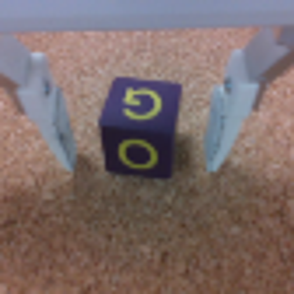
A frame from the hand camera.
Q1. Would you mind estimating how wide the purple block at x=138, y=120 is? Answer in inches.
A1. 1.3 inches

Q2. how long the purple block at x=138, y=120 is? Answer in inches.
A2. 1.8 inches

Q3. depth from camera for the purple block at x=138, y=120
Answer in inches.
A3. 6.6 inches

